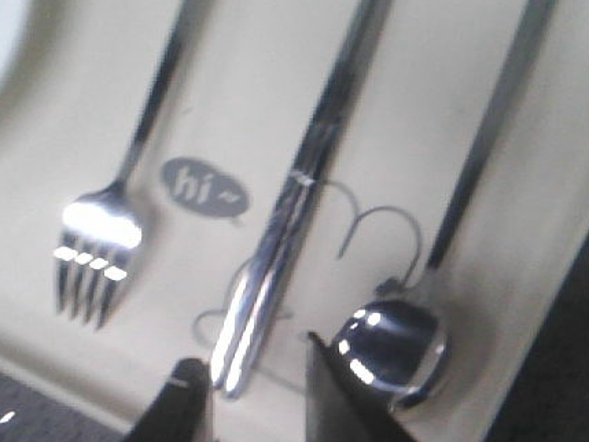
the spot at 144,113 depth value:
9.0 in
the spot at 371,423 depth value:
3.5 in
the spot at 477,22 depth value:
8.9 in
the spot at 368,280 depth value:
9.0 in
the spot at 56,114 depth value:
9.1 in
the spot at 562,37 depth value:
8.8 in
